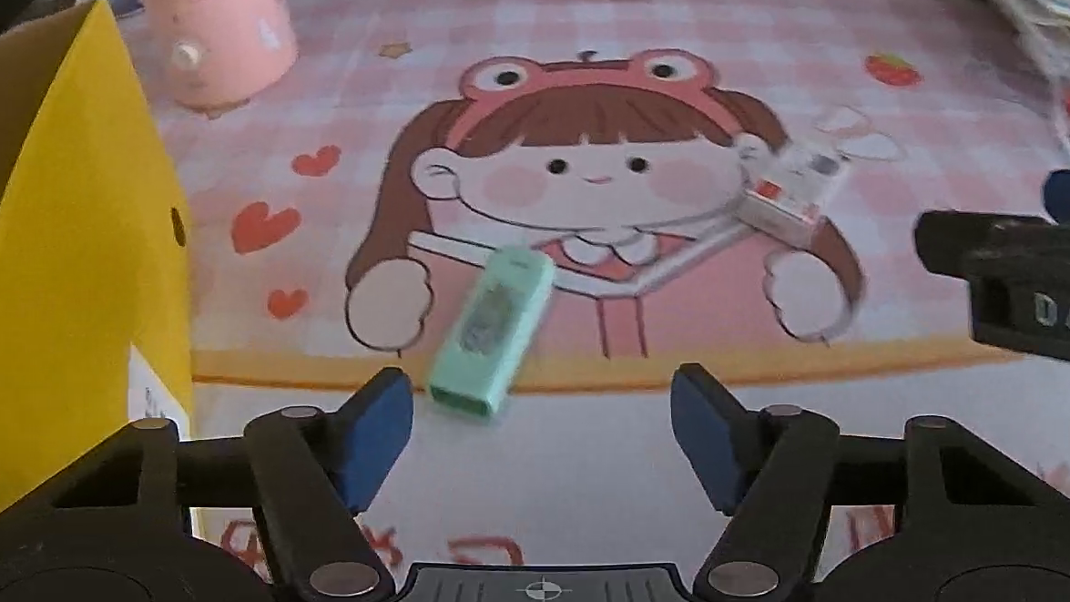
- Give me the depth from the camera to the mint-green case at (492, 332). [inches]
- 8.5 in.
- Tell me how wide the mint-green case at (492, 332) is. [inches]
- 1.0 in.
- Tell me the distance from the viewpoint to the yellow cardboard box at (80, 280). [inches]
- 6.0 in.
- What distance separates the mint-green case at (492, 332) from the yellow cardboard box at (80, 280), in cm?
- 12.8 cm.
